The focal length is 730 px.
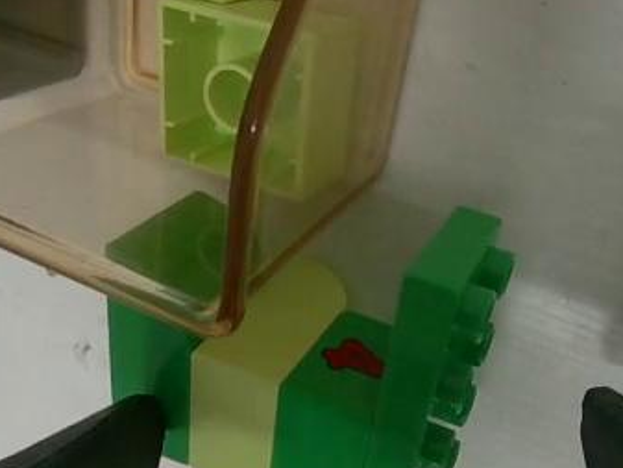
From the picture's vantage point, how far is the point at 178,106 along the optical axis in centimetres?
15.0

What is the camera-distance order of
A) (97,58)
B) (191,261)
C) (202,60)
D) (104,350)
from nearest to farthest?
(191,261) < (202,60) < (97,58) < (104,350)

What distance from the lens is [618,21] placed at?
12.6 cm

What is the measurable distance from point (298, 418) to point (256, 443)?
12 mm

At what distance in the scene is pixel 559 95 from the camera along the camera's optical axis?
0.135m

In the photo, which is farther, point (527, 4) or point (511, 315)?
point (511, 315)

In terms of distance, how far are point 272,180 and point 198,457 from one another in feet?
0.205

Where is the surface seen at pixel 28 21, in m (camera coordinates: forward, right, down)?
(0.163, -0.058, -0.043)

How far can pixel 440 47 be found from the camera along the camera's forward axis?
0.471 feet

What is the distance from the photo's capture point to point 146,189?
0.477 ft

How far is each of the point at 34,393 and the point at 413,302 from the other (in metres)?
0.186

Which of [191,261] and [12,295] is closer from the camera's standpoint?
[191,261]

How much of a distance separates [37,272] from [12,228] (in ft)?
0.344

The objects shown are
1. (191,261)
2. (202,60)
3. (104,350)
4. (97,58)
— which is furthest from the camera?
(104,350)

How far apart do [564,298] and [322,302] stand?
5.2 centimetres

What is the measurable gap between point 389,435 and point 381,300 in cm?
5.2

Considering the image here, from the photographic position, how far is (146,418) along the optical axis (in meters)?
0.143

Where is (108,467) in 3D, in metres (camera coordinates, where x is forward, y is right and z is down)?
(0.124, -0.034, 0.039)

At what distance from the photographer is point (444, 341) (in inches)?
4.43

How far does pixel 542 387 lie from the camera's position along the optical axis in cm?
16.0

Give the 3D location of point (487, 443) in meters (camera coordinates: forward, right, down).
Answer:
(0.174, 0.043, 0.052)

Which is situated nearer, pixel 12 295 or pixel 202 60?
pixel 202 60

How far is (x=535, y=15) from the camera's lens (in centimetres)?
13.3
